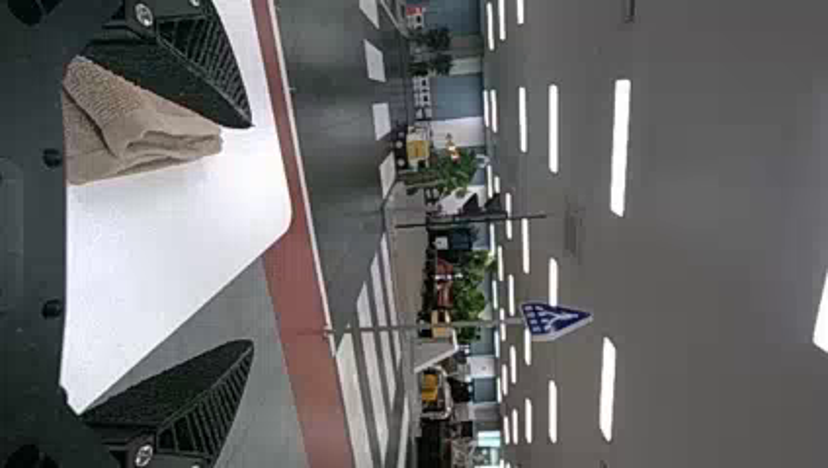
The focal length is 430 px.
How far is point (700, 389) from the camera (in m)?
2.943
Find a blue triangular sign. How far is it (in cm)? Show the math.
Location: (553, 320)
Edge pixels: (526, 321), (590, 321)
Size in the image = 590 - 526 = 64 px
True size ≈ 45.7 cm
Depth = focal length * true size / size in the image = 430 * 45.7 / 64 = 307.0 cm
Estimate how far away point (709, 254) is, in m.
2.724
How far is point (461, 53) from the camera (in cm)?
1406.7
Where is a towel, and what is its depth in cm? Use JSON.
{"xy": [133, 133], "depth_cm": 25.3}
